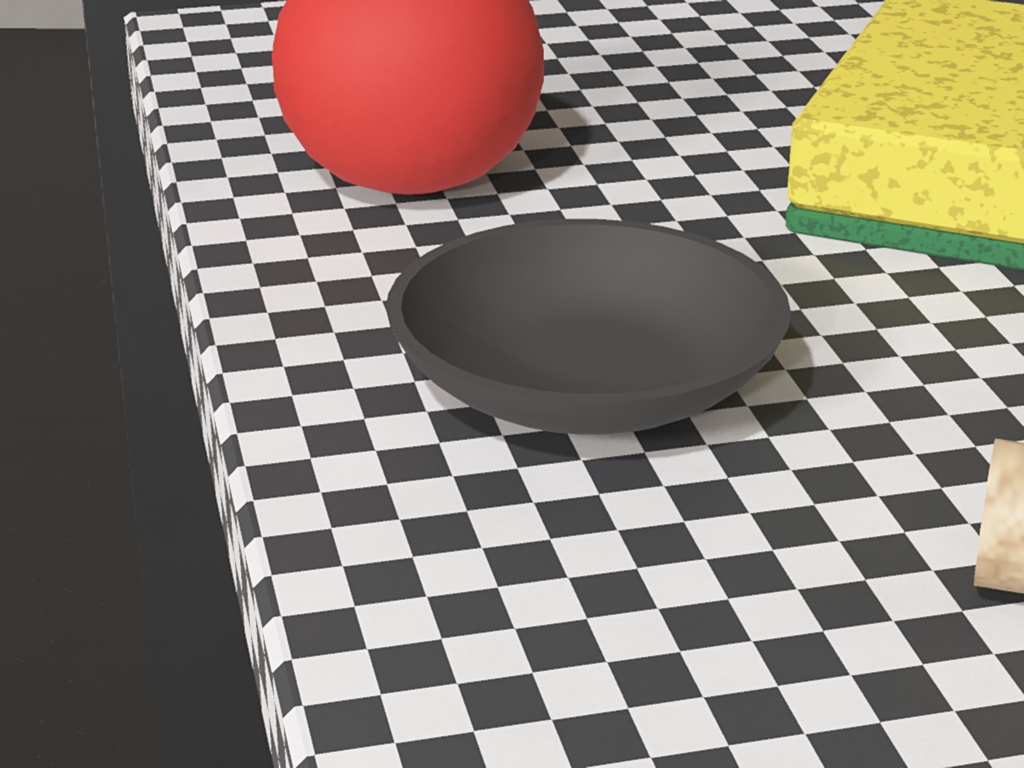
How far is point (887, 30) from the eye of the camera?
0.52 metres

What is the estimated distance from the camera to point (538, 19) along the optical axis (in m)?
0.61

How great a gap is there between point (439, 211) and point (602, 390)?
9.9cm

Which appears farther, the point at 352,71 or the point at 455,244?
the point at 352,71

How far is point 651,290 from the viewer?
43.4 cm

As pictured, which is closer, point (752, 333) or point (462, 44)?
point (752, 333)

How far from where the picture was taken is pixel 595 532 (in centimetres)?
36.9

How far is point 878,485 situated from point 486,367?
0.08m

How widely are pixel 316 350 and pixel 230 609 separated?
1.216 feet

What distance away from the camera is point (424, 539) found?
367 mm

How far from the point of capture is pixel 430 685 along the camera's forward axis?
1.084ft

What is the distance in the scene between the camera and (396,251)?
0.47 metres

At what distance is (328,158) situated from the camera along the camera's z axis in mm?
480

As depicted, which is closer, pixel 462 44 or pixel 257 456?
pixel 257 456

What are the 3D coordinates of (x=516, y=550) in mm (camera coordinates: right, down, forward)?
(1, 29, 364)

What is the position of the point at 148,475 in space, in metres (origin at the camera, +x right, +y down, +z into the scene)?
(-0.130, 0.033, 0.746)

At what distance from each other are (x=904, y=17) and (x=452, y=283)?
0.16 m
